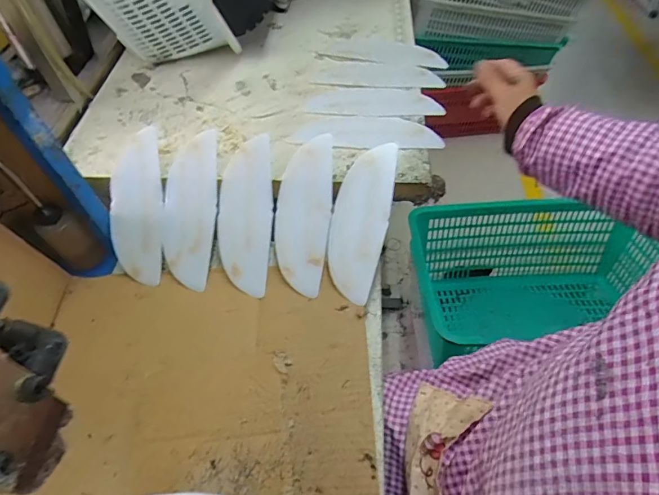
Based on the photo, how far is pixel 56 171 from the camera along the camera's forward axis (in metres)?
0.484

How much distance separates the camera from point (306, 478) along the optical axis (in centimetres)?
41.5

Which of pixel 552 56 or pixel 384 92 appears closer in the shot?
pixel 384 92

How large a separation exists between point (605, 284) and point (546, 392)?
974 mm

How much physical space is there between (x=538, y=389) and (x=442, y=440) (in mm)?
188

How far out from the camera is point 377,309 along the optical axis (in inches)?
20.96

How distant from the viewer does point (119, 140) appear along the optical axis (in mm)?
625

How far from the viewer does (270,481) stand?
0.410 m

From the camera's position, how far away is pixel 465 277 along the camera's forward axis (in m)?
1.160

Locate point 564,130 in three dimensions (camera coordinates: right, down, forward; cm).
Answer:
(26.7, -13.3, 48.2)

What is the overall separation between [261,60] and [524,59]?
1108 millimetres

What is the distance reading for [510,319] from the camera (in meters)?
1.051

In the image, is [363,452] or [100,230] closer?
[363,452]

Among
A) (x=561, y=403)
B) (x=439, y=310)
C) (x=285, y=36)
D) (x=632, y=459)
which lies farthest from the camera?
(x=439, y=310)

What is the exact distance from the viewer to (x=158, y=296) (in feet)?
1.824

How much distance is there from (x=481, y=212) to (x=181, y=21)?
30.00 inches

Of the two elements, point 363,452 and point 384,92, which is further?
point 384,92

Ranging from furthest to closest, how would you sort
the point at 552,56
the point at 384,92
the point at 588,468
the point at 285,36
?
the point at 552,56
the point at 285,36
the point at 384,92
the point at 588,468

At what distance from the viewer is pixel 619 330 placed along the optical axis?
0.265 m

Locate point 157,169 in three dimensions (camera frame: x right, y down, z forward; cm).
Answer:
(-24.0, -10.8, 59.2)

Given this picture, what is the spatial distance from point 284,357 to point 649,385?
0.344m

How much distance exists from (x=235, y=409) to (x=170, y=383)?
0.282ft

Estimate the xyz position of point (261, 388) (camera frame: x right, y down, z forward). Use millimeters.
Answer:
(-74, 154, 465)
